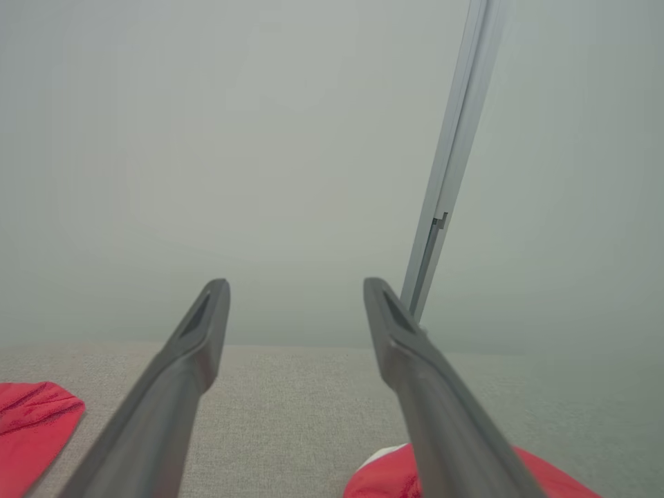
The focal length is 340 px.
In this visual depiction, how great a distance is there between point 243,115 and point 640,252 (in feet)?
3.02

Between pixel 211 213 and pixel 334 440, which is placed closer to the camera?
pixel 334 440

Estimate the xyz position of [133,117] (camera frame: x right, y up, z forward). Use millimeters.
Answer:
(-327, 219, 542)

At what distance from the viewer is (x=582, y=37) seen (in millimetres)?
632

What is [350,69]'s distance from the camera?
58.2 centimetres

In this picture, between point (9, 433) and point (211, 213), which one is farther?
point (211, 213)

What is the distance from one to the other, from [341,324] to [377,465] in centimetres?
52.2

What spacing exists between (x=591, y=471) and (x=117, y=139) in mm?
746

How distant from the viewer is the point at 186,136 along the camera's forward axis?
56.9 cm

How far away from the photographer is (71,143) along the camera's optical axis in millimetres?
535

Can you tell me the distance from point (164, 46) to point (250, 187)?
256 millimetres

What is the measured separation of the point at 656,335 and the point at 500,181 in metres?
0.67

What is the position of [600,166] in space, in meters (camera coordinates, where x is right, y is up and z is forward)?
(0.545, 0.168, 0.722)

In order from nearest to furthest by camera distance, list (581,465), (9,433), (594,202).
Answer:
(9,433) < (581,465) < (594,202)

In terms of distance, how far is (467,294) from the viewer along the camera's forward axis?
78.3 centimetres

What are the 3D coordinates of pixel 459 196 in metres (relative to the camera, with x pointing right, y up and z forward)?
(0.255, 0.105, 0.702)

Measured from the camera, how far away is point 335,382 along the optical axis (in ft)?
1.22

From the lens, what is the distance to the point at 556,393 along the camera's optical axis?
411mm

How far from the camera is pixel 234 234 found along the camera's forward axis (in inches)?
25.08

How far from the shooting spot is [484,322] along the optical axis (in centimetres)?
81.7

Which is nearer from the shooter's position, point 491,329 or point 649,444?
point 649,444

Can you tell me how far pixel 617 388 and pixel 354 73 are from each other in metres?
0.59

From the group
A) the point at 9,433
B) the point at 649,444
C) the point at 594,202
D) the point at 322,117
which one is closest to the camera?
the point at 9,433
